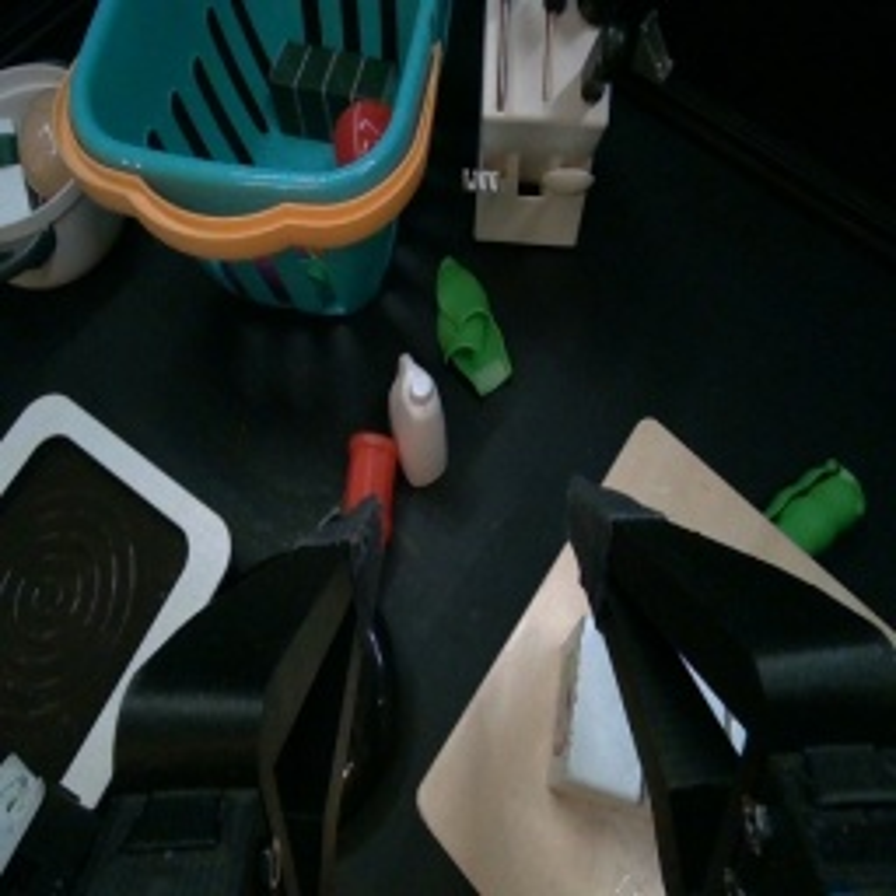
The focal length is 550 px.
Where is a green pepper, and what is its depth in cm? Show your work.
Pixel: (467, 323)
Edge pixels: (439, 336), (491, 315)
Span in pixels = sqrt((491 - 439)^2 + (336 - 315)^2) = 56 px
True span ≈ 3.8 cm
Distance = focal length * true span / span in pixels = 550 * 3.8 / 56 = 37.3 cm
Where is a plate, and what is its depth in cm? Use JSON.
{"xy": [663, 474], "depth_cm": 27.8}
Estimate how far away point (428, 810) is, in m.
0.23
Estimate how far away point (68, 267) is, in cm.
39.7
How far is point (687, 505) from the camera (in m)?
0.27
